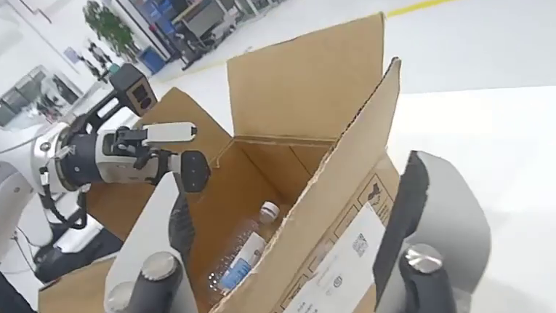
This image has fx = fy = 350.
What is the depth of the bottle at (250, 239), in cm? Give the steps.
Actual size ≈ 16.8 cm
Edge pixels: (212, 300), (274, 203)
Size in the image = √((274 - 212)² + (300 - 203)²) = 115 px
Distance = focal length · actual size / size in the image = 350 · 16.8 / 115 = 51.1 cm
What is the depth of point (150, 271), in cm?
8.8
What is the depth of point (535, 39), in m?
1.46
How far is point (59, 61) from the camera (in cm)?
656.0
